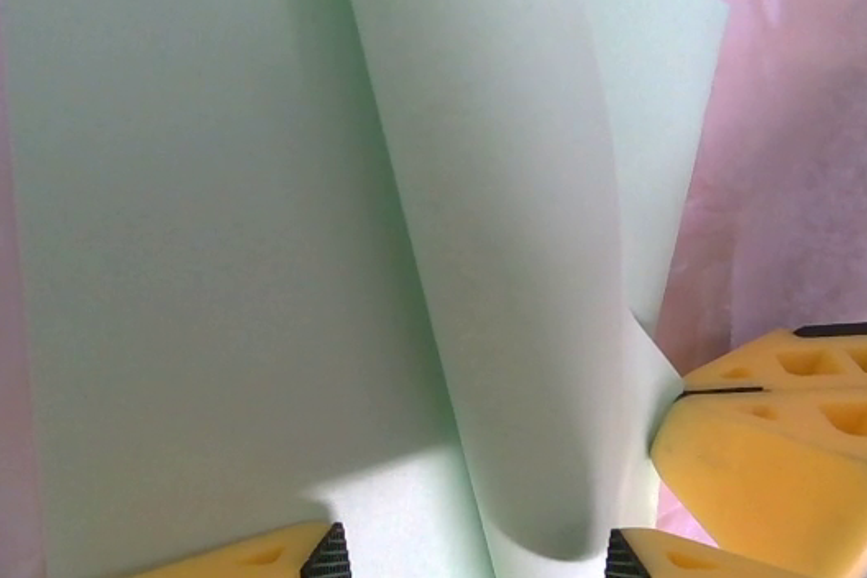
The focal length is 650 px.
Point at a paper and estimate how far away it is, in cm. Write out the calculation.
Location: (238, 381)
Endpoints: (29, 333), (420, 300)
Size in the image = sqrt((420 - 29)^2 + (333 - 300)^2) = 392 px
Physical size ≈ 4.6 cm
Depth = focal length * physical size / size in the image = 650 * 4.6 / 392 = 7.6 cm
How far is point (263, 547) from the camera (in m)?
0.082
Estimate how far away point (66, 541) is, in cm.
7.0
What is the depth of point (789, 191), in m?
0.147
